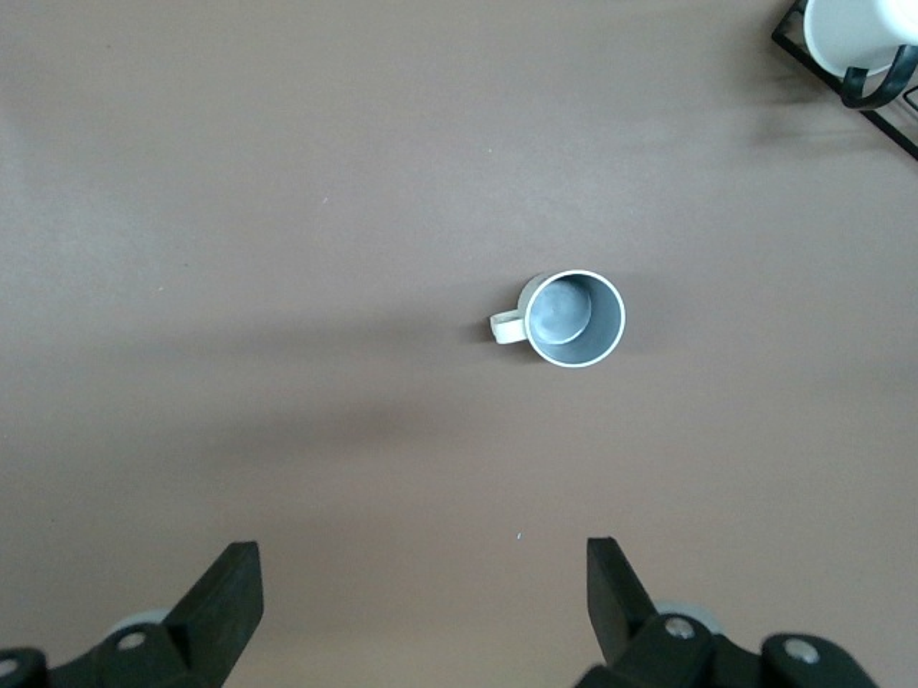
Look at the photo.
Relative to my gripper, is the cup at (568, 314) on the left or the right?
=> Right.
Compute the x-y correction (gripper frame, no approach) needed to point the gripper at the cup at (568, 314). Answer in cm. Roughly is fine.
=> Right 12 centimeters, then up 5 centimeters.
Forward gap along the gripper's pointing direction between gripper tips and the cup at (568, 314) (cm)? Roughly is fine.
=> 39 centimeters.
